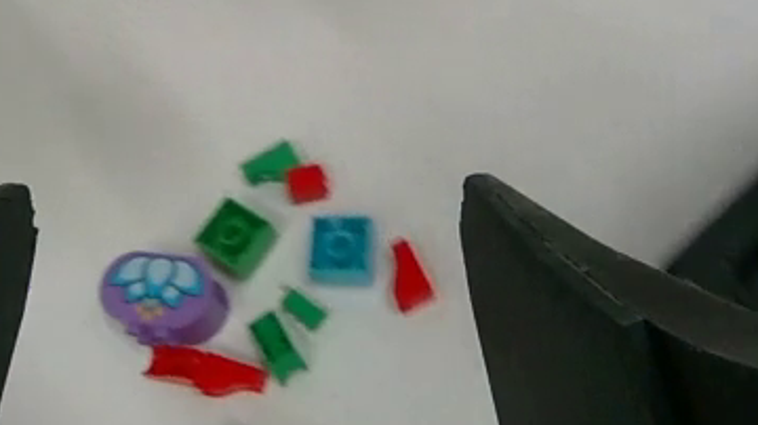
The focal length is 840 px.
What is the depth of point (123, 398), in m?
0.437
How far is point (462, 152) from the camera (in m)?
0.469
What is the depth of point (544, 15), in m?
0.507
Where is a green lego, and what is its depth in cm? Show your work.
Pixel: (236, 240)
Opposite edges: (217, 266), (254, 212)
Size in pixels = sqrt((254 - 217)^2 + (266 - 212)^2) = 65 px
Actual size: about 3.7 cm
Depth = focal length * actual size / size in pixels = 840 * 3.7 / 65 = 47.8 cm
